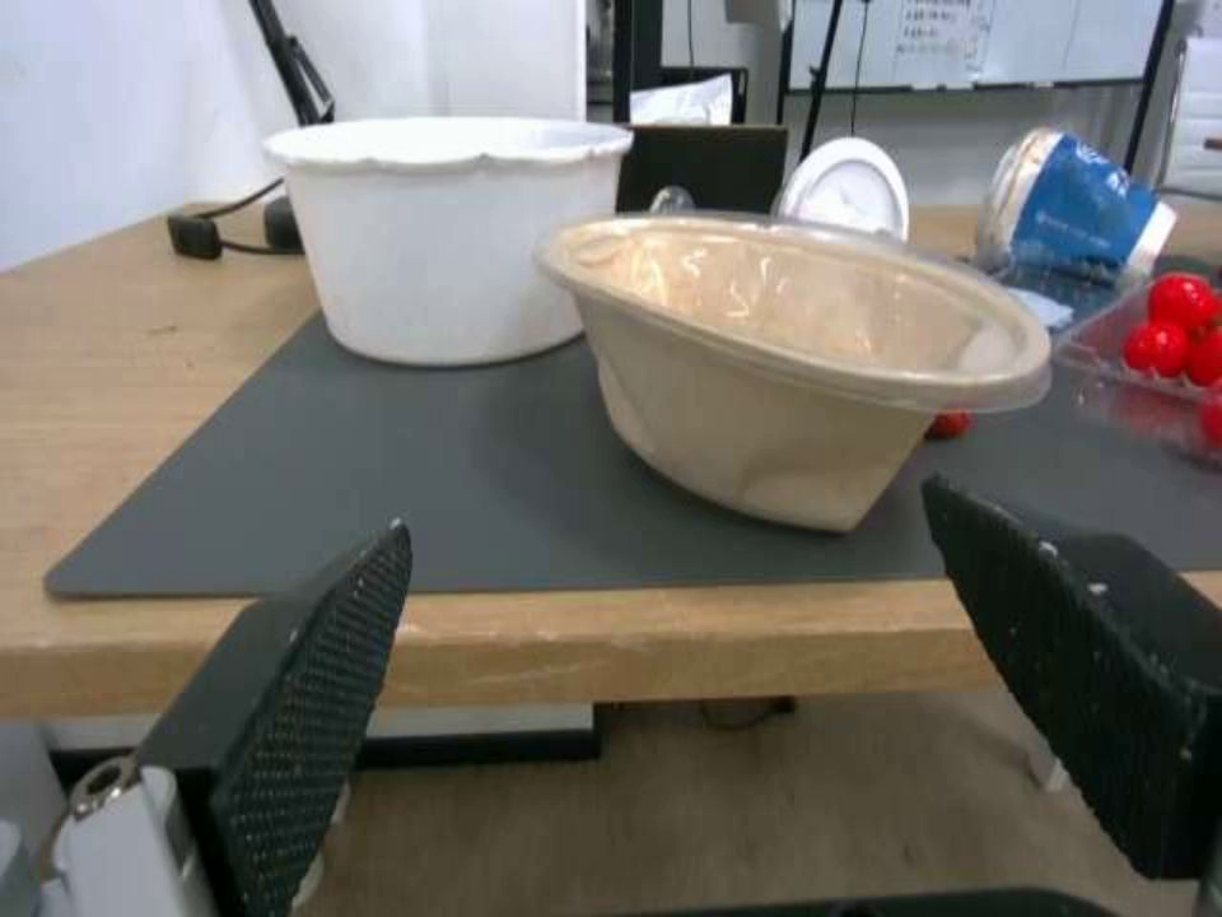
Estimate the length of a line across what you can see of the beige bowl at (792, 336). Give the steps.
Real size: about 13.1 cm
Edges: (758, 517), (813, 228)
Size in the image = sqrt((813 - 758)^2 + (517 - 228)^2) = 294 px
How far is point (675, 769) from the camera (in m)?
1.090
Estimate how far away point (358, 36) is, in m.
0.708
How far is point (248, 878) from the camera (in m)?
0.068
